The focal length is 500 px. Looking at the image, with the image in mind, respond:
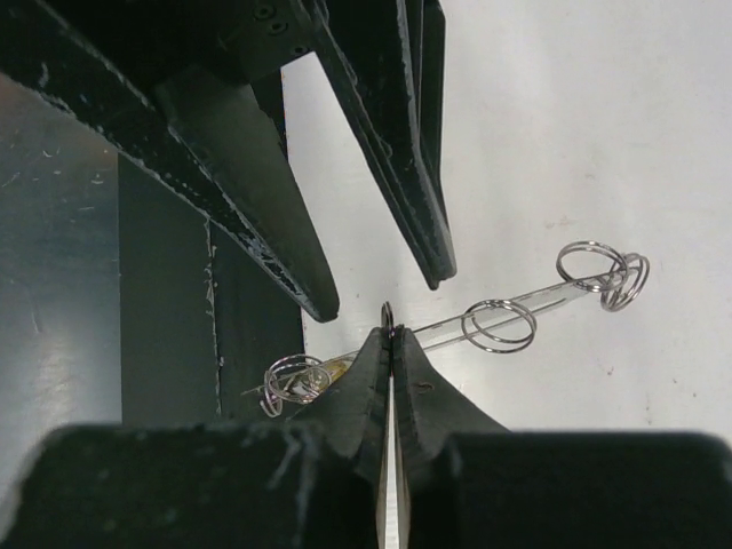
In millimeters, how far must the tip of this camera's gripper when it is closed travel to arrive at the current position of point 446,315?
207

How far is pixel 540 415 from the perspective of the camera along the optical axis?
1.098 feet

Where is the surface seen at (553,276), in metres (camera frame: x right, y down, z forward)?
(0.137, 0.001, 0.353)

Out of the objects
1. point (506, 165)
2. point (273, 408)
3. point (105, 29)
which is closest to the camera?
point (105, 29)

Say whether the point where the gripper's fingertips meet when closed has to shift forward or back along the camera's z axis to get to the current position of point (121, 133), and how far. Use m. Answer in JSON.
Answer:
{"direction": "back", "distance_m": 0.043}

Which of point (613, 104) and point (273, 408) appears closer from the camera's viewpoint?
point (273, 408)

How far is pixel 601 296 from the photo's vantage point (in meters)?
0.348

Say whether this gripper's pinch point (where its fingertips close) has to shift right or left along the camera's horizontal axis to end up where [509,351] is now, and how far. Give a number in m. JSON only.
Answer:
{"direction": "right", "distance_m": 0.094}

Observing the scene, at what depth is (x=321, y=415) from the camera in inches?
3.24

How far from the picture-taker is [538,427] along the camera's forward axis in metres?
0.334

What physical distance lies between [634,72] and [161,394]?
1.419 ft

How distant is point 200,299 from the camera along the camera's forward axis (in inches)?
14.12

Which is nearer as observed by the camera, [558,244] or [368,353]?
[368,353]

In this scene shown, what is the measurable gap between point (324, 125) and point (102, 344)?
0.225 m

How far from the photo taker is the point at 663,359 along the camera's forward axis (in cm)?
33.8

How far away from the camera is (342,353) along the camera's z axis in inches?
13.69

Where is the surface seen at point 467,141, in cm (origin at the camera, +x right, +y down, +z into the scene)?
(7.8, -10.2, 37.5)

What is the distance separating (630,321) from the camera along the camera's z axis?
34.5cm

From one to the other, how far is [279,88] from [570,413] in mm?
323

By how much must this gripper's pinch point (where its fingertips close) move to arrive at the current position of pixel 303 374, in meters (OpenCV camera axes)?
(-0.050, 0.049, 0.192)

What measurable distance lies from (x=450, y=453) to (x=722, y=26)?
50.5cm

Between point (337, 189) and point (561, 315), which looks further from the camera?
point (337, 189)

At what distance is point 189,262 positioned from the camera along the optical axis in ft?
1.194

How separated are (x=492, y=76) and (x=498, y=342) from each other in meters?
0.209

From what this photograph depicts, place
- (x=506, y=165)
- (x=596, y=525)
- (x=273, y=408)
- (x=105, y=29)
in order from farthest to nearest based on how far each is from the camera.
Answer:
(x=506, y=165), (x=273, y=408), (x=105, y=29), (x=596, y=525)

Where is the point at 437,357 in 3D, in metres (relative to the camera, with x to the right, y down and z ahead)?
(0.051, 0.058, 0.345)
